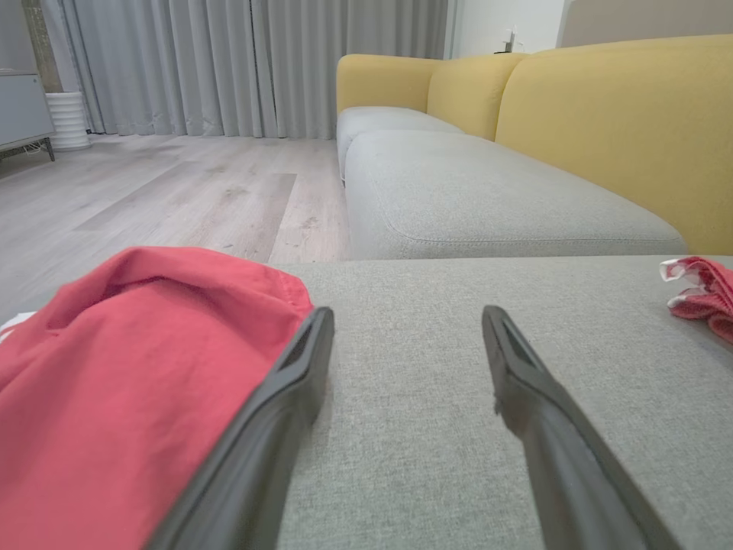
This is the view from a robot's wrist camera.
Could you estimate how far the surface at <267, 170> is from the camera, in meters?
2.330 meters
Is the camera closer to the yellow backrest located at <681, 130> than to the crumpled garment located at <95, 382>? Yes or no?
No
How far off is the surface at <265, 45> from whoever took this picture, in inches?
125.7 inches
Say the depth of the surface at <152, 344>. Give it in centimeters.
16.6 centimeters
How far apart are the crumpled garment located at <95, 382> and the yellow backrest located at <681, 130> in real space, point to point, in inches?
36.9 inches
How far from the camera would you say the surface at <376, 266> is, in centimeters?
36.7 centimeters
